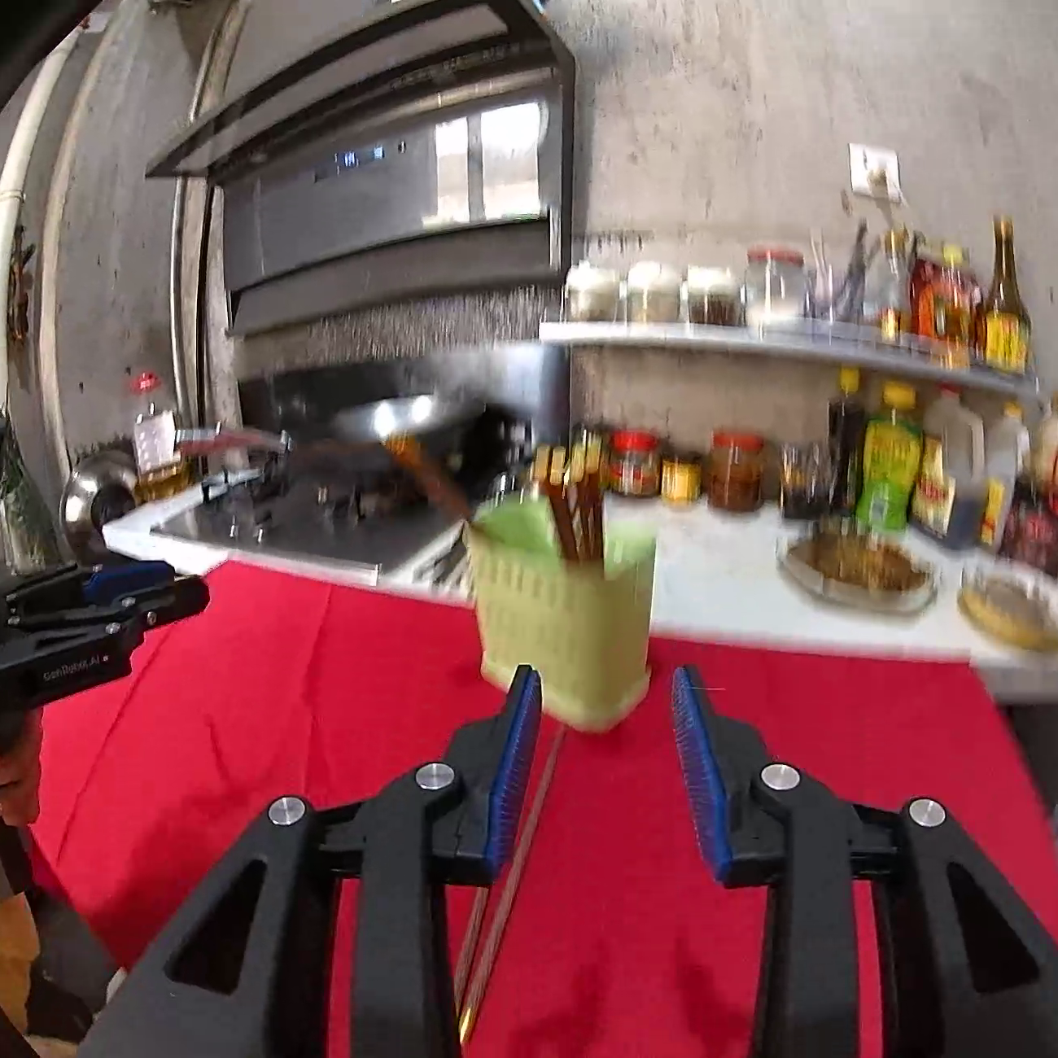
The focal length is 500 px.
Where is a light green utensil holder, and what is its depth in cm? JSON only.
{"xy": [566, 619], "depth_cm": 34.7}
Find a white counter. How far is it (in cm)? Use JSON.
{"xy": [728, 595], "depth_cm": 57.0}
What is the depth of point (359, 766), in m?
0.323
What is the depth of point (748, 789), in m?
0.075
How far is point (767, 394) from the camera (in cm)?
77.6
